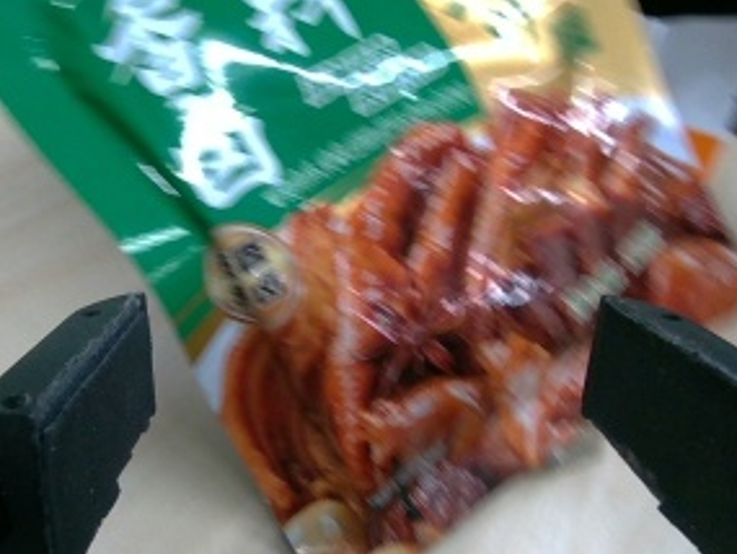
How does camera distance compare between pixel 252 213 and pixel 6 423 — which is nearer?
pixel 6 423

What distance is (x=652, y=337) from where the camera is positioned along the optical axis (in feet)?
0.277

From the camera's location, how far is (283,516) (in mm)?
143

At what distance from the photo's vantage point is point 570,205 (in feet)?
0.527

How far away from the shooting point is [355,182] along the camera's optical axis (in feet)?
0.452

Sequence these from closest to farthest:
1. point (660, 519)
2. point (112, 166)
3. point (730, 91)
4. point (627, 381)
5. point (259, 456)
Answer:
point (627, 381) → point (112, 166) → point (259, 456) → point (660, 519) → point (730, 91)

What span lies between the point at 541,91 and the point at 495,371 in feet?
0.253

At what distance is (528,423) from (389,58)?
0.349 feet

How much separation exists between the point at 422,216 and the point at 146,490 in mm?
107

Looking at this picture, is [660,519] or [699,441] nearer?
[699,441]

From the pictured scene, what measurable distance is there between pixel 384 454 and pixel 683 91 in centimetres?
17.6

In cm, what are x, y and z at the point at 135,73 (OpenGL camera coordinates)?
(-5.0, 4.4, -11.8)

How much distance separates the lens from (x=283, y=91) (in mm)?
131

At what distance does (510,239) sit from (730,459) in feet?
0.290

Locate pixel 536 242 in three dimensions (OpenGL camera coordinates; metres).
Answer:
(0.045, 0.009, -0.157)

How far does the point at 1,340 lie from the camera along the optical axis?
0.169 meters

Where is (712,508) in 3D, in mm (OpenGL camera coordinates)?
(44, -30, -75)

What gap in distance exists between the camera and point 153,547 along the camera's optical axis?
0.465 feet

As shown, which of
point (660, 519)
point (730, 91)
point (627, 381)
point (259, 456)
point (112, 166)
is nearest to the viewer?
point (627, 381)

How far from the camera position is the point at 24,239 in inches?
7.68

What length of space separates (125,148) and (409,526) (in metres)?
0.119

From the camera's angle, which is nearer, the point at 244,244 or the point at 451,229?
the point at 244,244

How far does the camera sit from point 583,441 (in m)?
0.190
